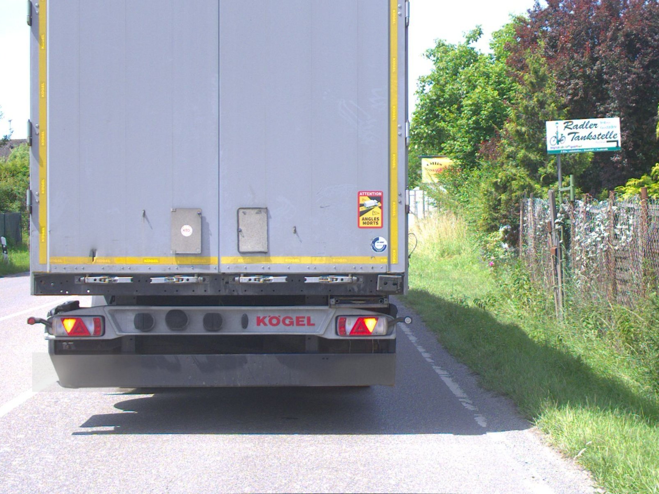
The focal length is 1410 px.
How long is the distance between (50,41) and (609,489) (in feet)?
15.1

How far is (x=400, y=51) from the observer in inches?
369

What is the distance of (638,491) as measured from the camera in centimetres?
723

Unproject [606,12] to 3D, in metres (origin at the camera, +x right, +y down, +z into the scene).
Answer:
(6.79, -5.71, 34.60)

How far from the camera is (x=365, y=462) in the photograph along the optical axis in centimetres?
884

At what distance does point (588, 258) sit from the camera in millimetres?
17975

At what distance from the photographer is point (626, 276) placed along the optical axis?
15.6 metres

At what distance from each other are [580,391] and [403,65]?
322cm

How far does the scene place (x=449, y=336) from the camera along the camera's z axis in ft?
56.7

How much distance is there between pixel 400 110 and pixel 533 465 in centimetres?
249

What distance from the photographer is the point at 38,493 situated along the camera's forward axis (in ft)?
25.6

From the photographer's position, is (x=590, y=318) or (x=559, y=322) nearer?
(x=590, y=318)

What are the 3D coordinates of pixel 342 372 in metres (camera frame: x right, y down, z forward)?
(0.09, 0.84, 9.49)

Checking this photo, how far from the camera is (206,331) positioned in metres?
9.55

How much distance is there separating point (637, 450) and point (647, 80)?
2628 cm

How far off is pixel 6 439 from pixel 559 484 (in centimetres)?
383

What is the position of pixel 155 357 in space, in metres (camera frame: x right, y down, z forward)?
(-1.27, 0.80, 10.28)

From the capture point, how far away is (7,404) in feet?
36.9

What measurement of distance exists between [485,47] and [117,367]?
165 feet

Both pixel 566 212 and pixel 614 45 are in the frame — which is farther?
pixel 614 45

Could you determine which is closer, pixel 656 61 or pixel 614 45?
pixel 656 61

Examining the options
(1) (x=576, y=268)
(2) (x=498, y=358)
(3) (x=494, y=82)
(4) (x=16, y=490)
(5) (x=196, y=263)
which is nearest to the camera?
(4) (x=16, y=490)

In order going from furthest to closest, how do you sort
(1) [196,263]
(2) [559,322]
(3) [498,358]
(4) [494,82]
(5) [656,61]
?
(4) [494,82] → (5) [656,61] → (2) [559,322] → (3) [498,358] → (1) [196,263]
